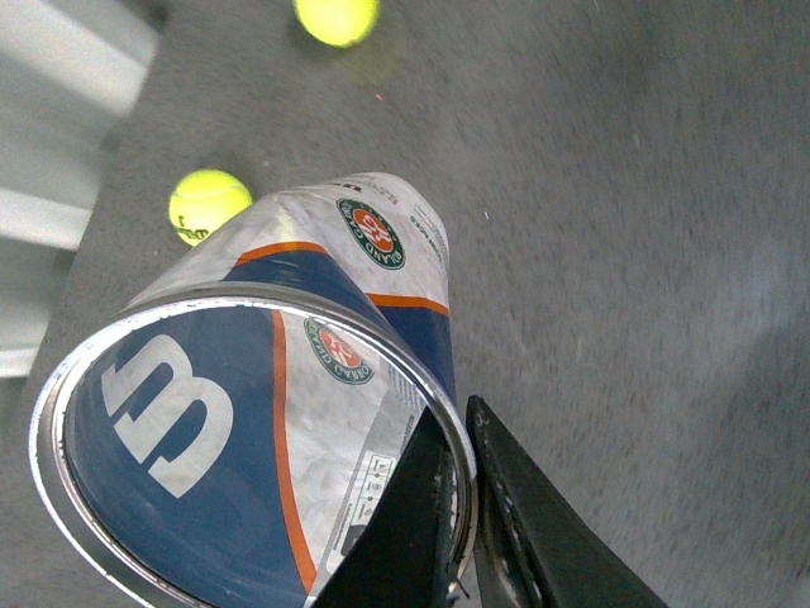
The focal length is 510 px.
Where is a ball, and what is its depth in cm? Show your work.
Pixel: (209, 195)
Opposite edges: (172, 224), (234, 178)
Size in pixels = sqrt((234 - 172)^2 + (224 - 178)^2) = 77 px
Actual size: about 6.1 cm
Depth = focal length * actual size / size in pixels = 510 * 6.1 / 77 = 40.4 cm
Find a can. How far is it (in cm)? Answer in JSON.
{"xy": [218, 442], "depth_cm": 12.3}
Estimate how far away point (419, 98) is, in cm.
41.8
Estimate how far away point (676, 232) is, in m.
0.36
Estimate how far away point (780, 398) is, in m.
0.34
